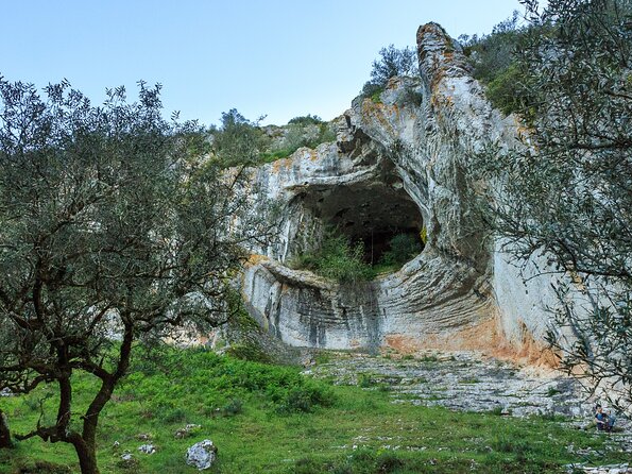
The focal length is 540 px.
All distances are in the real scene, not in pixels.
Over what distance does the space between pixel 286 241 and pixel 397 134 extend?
9.46 meters

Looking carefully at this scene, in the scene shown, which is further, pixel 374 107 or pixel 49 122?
pixel 374 107

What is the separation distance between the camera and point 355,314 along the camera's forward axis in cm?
2959

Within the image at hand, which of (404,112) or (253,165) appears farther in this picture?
(404,112)

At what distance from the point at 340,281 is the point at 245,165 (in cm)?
1991

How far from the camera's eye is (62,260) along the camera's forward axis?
7.85 metres

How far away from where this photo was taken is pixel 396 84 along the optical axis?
30948 millimetres

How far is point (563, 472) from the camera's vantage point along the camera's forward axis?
917 cm

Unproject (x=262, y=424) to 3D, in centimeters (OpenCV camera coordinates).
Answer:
(-149, 528, 1515)

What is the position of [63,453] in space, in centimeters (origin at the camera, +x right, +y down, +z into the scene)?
(-594, 508, 1268)

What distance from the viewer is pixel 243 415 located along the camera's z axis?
52.5 feet

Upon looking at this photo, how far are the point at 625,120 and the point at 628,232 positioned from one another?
3.69 ft

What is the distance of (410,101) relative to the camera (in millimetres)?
29897

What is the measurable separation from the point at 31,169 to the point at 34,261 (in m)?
1.72

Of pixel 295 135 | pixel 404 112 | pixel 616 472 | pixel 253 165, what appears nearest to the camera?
pixel 616 472

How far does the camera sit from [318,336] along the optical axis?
29609mm

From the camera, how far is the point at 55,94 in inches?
385

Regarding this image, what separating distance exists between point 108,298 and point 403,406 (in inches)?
417

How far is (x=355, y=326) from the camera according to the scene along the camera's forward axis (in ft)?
96.6

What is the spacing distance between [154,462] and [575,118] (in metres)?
10.8

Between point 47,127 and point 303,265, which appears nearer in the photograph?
point 47,127

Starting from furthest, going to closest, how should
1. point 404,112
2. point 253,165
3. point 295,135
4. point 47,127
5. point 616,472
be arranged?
point 295,135, point 404,112, point 253,165, point 47,127, point 616,472

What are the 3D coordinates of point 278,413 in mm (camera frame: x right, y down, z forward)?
(-1111, 5291, 16103)
